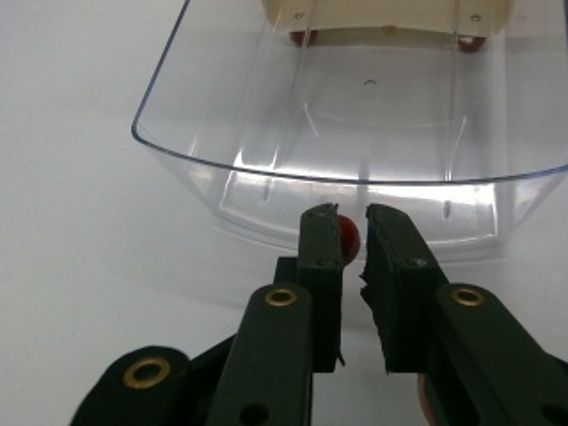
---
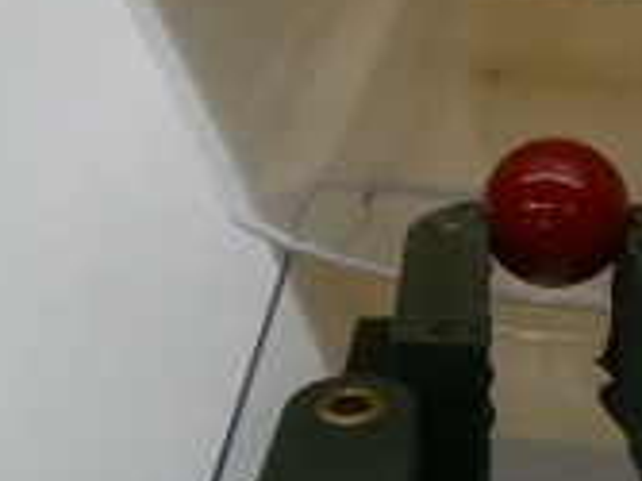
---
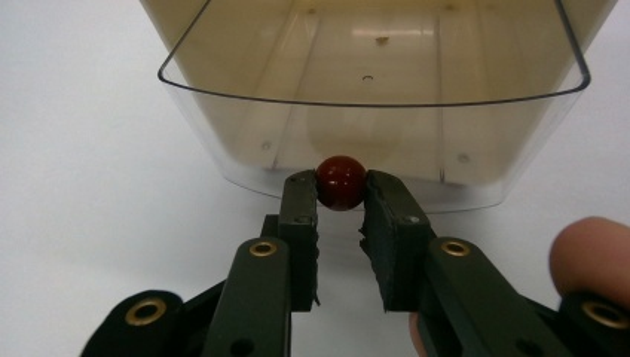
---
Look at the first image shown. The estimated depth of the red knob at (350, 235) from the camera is 4 inches.
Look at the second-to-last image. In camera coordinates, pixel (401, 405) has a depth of 3 inches.
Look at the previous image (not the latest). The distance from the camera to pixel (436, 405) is 3 inches.
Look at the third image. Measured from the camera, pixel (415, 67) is 8 inches away.
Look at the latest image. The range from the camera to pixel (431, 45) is 9 inches.
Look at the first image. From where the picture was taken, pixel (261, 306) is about 3 inches away.
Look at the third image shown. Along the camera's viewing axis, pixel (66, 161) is 8 inches out.
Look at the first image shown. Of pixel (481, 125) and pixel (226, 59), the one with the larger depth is pixel (226, 59).
